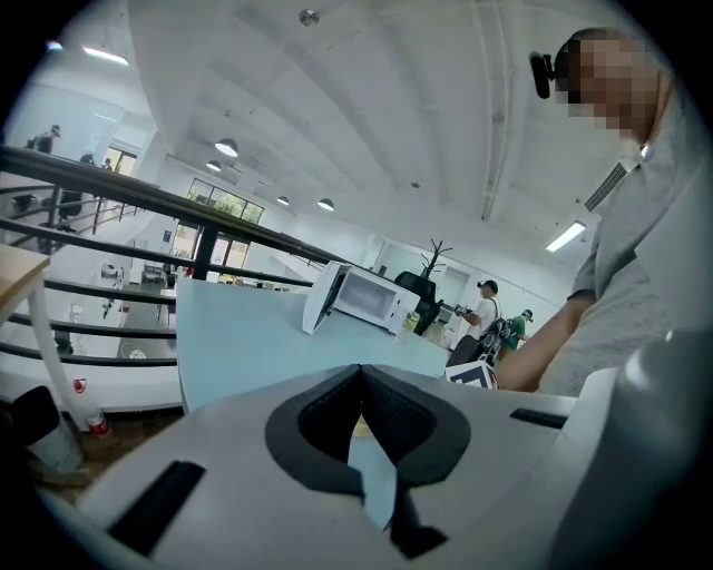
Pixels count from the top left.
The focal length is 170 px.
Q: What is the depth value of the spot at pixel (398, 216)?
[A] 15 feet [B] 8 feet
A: [A] 15 feet
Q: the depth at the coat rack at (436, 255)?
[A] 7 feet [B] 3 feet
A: [A] 7 feet
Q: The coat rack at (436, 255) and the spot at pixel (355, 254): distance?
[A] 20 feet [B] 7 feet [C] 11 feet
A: [C] 11 feet
